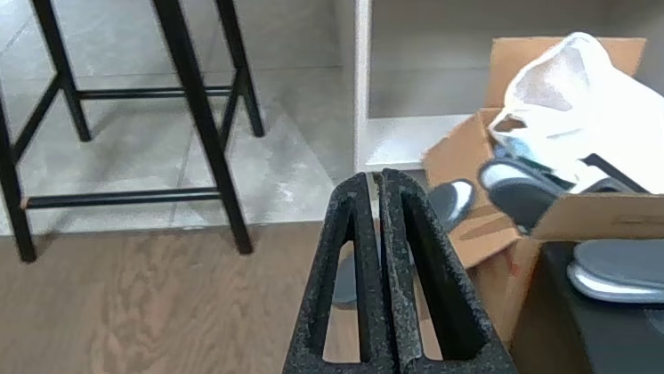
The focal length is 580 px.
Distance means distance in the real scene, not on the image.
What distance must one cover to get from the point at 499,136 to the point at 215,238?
524 millimetres

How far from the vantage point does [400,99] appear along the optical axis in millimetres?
1177

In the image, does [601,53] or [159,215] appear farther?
[159,215]

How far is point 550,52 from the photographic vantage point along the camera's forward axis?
83.4 centimetres

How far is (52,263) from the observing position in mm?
1004

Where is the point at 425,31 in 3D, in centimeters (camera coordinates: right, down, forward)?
(19.7, -33.0, 123.3)

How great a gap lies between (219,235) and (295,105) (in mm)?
448

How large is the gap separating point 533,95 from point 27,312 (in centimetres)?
86.7

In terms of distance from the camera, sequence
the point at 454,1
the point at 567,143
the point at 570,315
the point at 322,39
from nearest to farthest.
the point at 570,315, the point at 567,143, the point at 454,1, the point at 322,39

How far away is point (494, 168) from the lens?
2.293ft

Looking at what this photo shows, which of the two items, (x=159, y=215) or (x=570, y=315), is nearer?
(x=570, y=315)

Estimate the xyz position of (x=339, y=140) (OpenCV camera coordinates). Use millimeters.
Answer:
(15, -102, 1268)

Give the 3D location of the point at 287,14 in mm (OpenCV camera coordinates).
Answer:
(-135, -522, 1763)

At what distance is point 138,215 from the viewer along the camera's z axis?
1093mm

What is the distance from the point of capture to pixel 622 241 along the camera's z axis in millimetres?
640

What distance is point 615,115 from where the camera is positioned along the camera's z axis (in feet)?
2.621

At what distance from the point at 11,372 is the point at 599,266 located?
32.28 inches

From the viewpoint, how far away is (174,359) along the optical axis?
2.785 feet

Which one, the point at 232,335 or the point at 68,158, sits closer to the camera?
the point at 232,335

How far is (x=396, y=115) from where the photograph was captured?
3.752 feet

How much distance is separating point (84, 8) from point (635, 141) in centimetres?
167.9

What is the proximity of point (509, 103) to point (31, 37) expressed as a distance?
57.20 inches

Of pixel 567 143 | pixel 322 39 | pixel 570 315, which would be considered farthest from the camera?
pixel 322 39
